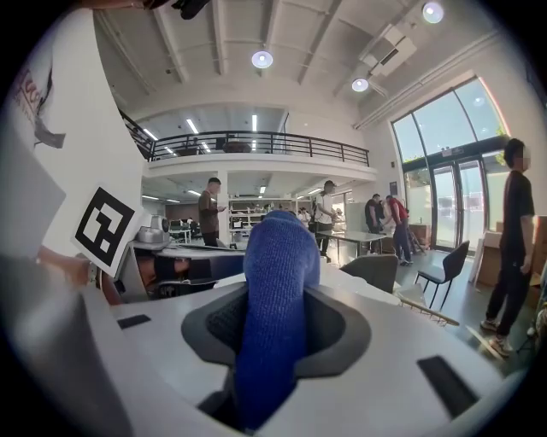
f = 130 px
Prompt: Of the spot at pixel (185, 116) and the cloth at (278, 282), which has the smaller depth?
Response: cloth at (278, 282)

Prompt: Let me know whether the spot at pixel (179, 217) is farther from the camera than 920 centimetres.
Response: nope

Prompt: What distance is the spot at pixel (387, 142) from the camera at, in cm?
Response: 335.5

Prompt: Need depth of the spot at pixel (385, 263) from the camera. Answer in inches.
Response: 24.8

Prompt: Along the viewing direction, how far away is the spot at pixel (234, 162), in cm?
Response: 330.5

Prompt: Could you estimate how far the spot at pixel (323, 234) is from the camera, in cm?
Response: 230.6

